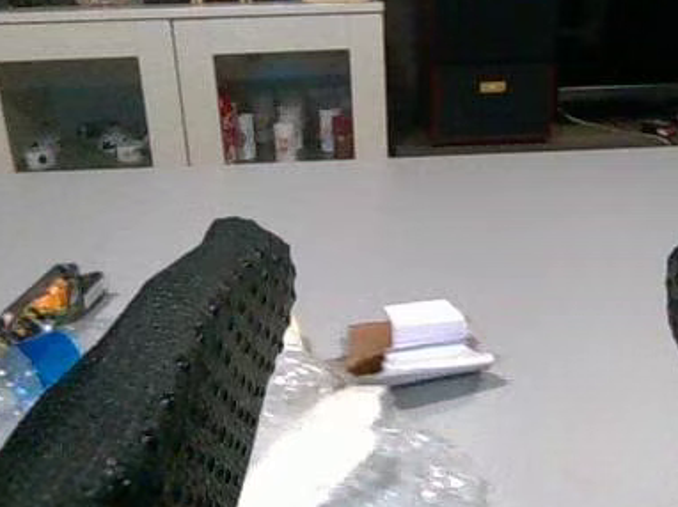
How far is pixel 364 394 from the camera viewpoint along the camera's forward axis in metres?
0.373

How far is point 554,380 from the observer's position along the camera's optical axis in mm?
412

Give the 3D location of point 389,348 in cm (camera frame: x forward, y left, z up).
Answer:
(42.3, -3.0, -5.4)

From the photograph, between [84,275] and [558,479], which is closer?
[558,479]

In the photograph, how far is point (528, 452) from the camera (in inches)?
13.93

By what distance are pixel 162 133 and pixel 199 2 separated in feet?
1.032

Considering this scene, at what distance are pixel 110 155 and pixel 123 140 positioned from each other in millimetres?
38

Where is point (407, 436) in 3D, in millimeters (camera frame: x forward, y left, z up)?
(367, -34, -90)

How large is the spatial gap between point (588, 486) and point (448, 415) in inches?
3.32

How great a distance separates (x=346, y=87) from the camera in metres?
1.308

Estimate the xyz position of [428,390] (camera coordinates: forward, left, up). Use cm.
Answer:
(41.1, -5.1, -7.6)

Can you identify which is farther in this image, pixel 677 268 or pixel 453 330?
pixel 453 330

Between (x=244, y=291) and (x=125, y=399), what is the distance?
24 mm

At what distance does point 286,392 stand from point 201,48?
3.310 feet

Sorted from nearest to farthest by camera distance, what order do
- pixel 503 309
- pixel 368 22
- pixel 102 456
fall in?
pixel 102 456 < pixel 503 309 < pixel 368 22

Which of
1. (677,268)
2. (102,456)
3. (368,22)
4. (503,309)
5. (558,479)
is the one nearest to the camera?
(102,456)

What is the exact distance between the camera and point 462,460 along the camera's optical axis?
35.2 centimetres

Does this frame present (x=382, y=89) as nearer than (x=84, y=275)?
No

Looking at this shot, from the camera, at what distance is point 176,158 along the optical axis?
52.44 inches

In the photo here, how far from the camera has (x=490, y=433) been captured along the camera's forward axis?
370 millimetres

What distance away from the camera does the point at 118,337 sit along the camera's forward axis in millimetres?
75

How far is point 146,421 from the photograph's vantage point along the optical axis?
0.064m

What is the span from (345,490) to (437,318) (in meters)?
0.129
